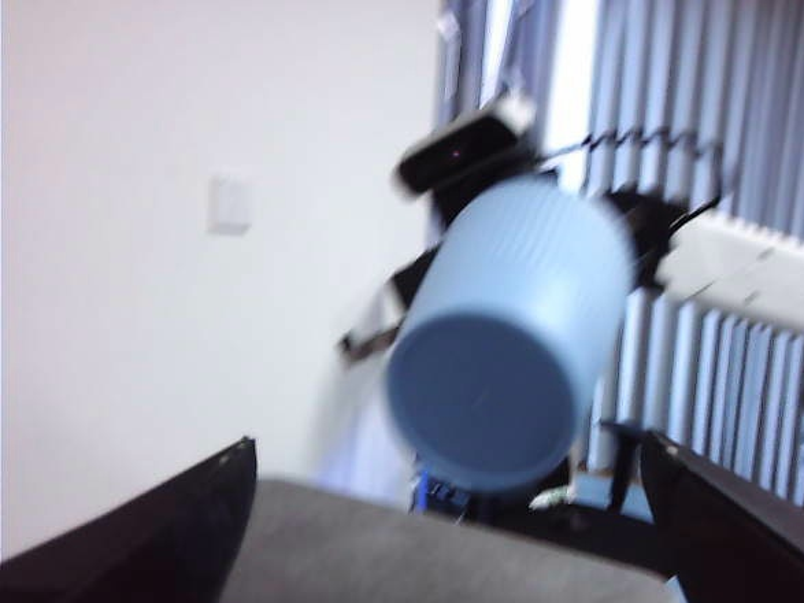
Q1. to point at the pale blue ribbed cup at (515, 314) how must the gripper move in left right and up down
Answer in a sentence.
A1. To line the gripper up with the pale blue ribbed cup at (515, 314), it should move 2.0 centimeters to the right and 1.2 centimeters up.

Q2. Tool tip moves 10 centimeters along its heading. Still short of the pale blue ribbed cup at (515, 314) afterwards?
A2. no

